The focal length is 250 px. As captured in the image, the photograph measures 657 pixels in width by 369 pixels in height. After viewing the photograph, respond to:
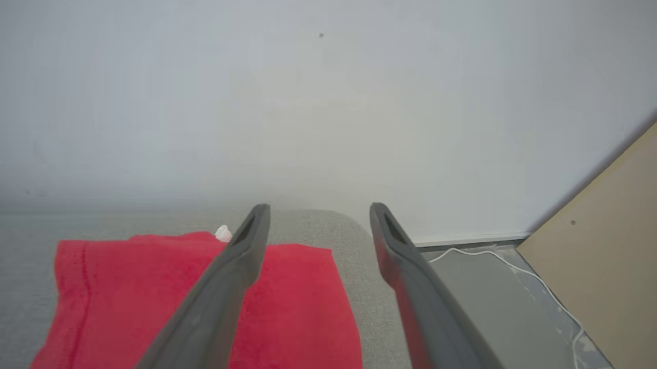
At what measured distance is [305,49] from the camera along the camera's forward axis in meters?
0.343

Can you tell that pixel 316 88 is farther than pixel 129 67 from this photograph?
Yes

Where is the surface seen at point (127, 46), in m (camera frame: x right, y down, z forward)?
(-0.233, -0.158, 0.280)

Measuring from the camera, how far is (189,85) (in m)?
0.328

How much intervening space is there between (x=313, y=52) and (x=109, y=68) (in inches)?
9.92

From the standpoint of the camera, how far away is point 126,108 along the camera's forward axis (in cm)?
32.6

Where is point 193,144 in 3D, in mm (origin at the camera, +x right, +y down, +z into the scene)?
(-211, -61, 389)

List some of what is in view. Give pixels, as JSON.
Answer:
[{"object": "small white tag", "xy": [223, 233]}, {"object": "white cable", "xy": [513, 266]}, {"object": "red folded garment", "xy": [103, 298]}, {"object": "grey floor", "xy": [477, 308]}, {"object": "tan board", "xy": [605, 246]}]

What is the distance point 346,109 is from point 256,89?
0.474 ft

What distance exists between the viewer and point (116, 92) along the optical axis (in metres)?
0.309

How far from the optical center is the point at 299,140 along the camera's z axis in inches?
17.11

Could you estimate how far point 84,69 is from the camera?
281 millimetres

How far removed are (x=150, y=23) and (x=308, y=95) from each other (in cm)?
20.8

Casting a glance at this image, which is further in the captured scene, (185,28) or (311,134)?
(311,134)

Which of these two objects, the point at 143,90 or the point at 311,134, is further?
the point at 311,134

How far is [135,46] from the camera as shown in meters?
0.283

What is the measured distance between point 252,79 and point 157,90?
4.79 inches

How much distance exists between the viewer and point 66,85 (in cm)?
28.6
